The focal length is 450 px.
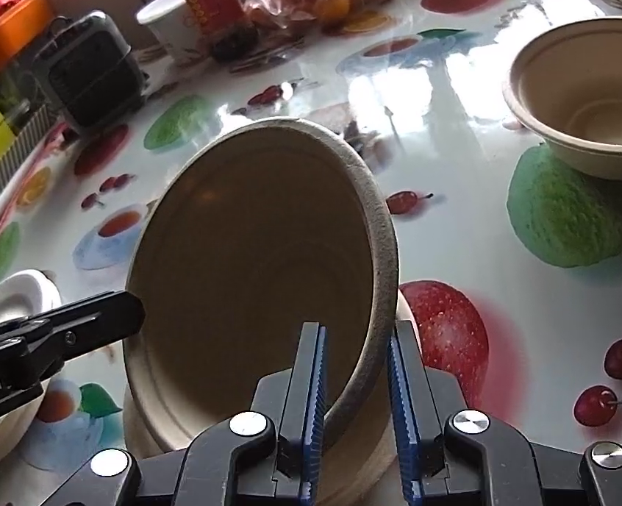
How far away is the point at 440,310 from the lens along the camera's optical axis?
20.8cm

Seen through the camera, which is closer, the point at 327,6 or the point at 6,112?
the point at 327,6

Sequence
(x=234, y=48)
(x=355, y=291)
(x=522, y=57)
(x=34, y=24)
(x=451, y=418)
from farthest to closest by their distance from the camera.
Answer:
(x=34, y=24), (x=234, y=48), (x=522, y=57), (x=355, y=291), (x=451, y=418)

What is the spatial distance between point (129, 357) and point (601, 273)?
0.214 meters

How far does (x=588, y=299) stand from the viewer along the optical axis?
0.584ft

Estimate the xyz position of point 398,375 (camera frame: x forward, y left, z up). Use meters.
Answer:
(0.098, -0.019, -0.028)

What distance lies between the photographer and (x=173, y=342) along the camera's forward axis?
0.187 m

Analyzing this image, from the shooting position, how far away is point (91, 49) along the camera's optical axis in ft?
1.512

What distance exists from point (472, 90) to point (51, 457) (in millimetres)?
389

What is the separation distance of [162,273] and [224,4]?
1.281 feet

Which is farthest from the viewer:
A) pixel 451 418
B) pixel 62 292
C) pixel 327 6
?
pixel 327 6

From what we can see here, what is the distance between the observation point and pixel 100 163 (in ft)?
1.522

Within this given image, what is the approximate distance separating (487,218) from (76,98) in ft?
1.612

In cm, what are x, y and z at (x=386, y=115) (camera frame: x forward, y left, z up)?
(31.8, -5.5, 10.1)

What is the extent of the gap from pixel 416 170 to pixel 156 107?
1.185 ft

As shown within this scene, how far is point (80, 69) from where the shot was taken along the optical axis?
0.466 meters

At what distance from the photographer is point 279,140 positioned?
170 millimetres

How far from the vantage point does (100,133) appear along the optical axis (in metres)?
0.526

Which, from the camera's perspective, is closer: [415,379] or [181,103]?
[415,379]

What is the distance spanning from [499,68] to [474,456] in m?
0.313

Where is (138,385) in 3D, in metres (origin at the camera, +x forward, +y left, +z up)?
(0.165, 0.069, -0.053)

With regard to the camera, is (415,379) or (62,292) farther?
(62,292)

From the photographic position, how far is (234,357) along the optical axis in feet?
0.620
